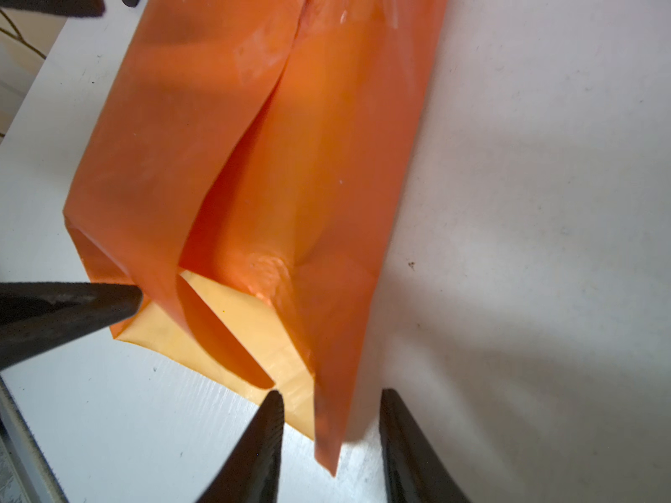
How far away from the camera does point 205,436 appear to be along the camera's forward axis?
0.159m

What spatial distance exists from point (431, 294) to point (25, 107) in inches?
23.41

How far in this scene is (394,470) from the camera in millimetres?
64

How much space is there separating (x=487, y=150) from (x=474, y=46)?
59mm

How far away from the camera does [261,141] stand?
104 mm

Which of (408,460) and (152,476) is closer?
(408,460)

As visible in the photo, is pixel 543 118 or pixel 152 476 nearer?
pixel 543 118

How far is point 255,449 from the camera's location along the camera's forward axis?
0.236 ft

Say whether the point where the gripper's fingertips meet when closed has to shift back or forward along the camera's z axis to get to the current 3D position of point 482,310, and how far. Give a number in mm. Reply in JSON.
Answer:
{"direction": "forward", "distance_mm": 26}

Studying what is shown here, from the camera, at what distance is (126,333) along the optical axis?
0.654 ft

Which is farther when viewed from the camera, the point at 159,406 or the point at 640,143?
the point at 159,406

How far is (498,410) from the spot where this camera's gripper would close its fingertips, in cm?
6.9

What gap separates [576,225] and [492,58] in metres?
0.089

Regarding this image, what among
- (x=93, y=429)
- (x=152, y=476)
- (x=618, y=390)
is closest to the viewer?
(x=618, y=390)

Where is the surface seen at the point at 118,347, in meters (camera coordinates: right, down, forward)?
(-0.159, 0.066, 0.204)

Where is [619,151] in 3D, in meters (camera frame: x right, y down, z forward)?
(0.115, -0.038, 0.114)

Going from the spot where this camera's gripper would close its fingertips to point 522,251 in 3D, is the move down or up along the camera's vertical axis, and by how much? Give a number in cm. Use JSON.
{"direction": "up", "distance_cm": 4.8}

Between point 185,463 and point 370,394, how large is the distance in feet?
0.379

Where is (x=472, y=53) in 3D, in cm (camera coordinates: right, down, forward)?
(7.2, -9.9, 14.7)

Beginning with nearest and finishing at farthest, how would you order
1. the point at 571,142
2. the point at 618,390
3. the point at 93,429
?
the point at 618,390 → the point at 571,142 → the point at 93,429

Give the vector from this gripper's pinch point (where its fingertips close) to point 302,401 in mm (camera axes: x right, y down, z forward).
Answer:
(-14, 22, 47)

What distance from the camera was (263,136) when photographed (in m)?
0.104

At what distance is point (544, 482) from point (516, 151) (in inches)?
4.86

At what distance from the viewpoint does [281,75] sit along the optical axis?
107 millimetres

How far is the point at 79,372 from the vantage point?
0.215m

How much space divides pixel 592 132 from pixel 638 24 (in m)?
0.051

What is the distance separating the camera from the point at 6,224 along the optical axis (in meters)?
0.325
